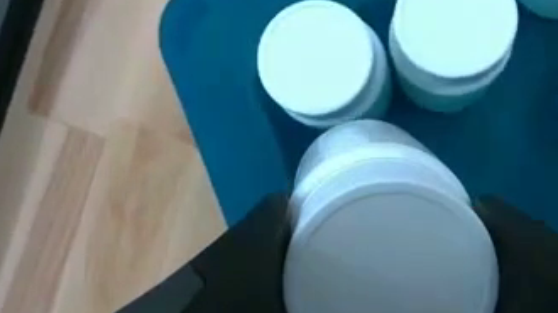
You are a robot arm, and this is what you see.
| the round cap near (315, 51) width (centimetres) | 3.5 |
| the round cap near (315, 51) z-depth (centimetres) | 16.5 |
